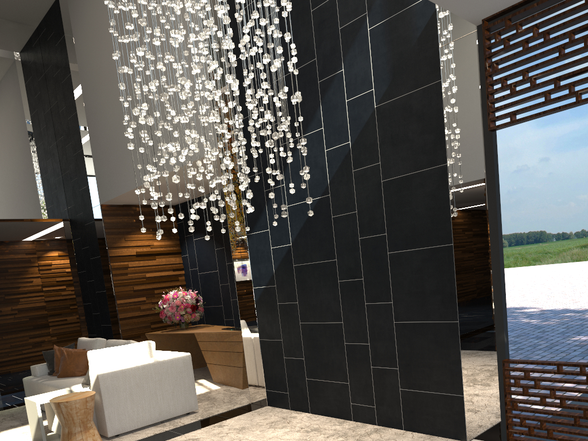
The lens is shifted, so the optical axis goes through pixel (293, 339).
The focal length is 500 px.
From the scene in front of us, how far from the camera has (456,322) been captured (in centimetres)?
362

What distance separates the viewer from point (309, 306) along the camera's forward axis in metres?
4.69

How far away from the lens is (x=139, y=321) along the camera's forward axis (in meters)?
8.08

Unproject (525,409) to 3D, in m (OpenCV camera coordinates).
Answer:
(1.52, 0.46, 3.26)

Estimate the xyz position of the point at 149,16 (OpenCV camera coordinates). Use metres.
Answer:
(-1.70, -3.79, 5.81)

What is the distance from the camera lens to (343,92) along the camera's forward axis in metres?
4.00

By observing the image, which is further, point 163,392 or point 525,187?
point 163,392

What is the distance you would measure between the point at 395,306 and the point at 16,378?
8539 mm

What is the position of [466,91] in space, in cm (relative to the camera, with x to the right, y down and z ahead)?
(114, -165, 328)

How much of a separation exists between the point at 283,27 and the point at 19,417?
5.37 meters

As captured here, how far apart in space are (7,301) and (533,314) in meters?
10.7

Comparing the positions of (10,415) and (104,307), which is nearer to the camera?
(10,415)

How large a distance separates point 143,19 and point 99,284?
570 centimetres

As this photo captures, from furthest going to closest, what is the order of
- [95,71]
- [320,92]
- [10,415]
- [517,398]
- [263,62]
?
[95,71] → [10,415] → [320,92] → [263,62] → [517,398]

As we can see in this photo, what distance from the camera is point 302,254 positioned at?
464 cm

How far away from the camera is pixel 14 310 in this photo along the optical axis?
10.7m

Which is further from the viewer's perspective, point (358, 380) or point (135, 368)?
point (135, 368)

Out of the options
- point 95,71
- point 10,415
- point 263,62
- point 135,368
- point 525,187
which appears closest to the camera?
point 525,187

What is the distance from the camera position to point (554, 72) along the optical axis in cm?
282

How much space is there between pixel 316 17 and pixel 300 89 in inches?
21.6

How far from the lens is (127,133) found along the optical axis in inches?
132

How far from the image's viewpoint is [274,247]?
193 inches

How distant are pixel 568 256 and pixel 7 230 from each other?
9.42 metres
